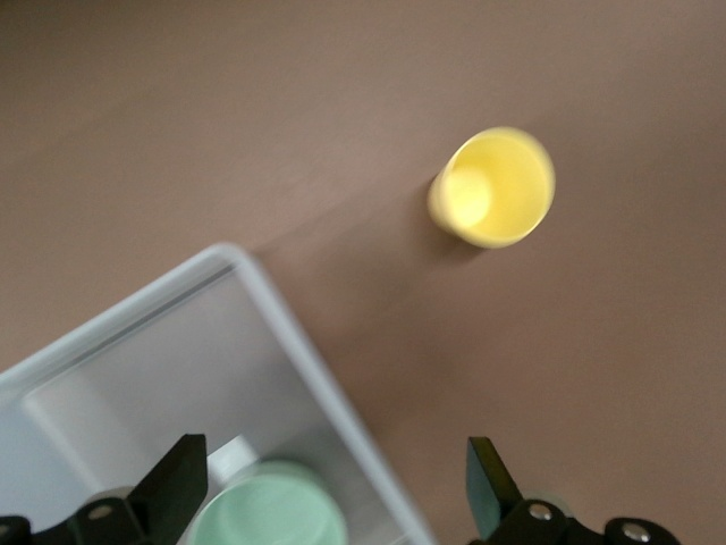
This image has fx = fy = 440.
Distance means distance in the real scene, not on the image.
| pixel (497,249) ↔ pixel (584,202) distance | 8.8 centimeters |
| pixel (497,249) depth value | 38.0 centimeters |
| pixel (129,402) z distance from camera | 36.1 centimeters |
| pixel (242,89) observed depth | 34.2 centimeters |
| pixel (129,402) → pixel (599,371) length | 41.4 centimeters |
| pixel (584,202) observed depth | 38.4 centimeters |
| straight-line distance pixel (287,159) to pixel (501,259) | 19.9 centimeters |
